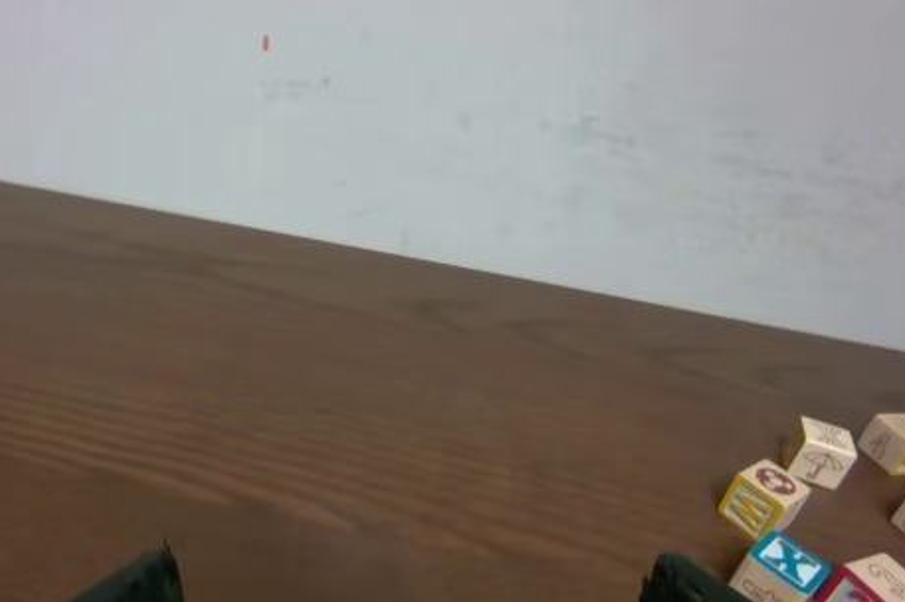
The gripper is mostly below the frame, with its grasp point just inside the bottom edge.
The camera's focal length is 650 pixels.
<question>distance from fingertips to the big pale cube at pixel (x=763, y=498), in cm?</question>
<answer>roughly 31.8 cm</answer>
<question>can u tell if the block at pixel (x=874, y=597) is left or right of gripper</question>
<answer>I'm going with right.</answer>
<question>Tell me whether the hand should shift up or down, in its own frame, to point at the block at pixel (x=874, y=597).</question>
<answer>Shift down.</answer>
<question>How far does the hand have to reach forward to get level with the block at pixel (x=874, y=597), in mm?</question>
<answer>The block at pixel (x=874, y=597): 146 mm.</answer>
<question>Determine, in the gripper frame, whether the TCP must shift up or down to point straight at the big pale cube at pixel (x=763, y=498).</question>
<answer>Move down.</answer>
